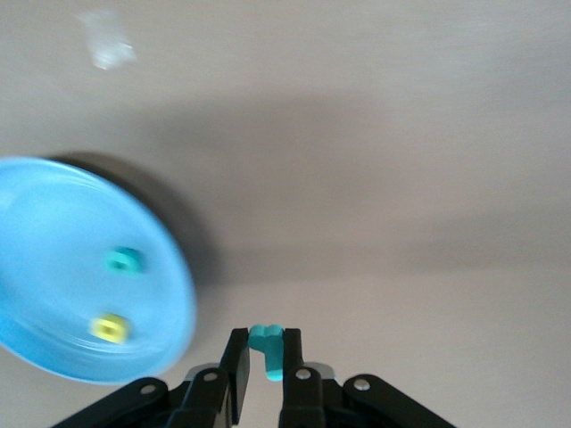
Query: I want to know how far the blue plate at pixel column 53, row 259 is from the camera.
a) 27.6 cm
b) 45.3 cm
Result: a
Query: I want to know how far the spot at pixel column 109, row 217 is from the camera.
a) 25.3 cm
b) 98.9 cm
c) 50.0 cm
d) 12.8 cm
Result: a
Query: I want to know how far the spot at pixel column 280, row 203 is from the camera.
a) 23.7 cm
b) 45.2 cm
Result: a
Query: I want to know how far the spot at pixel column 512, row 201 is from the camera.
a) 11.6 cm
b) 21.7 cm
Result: b
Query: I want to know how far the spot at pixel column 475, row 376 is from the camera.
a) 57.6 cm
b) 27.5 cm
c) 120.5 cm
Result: b
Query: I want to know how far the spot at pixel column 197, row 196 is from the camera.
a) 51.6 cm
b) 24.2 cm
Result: b
